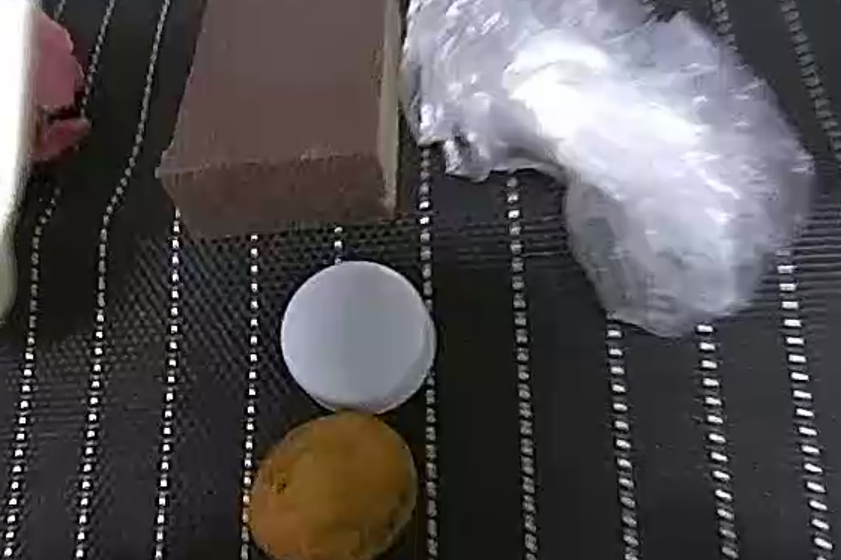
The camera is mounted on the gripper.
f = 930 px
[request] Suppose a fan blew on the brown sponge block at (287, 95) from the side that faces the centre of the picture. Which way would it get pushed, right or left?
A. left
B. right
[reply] A. left
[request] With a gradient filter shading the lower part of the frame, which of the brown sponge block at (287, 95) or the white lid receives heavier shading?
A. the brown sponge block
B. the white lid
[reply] B. the white lid
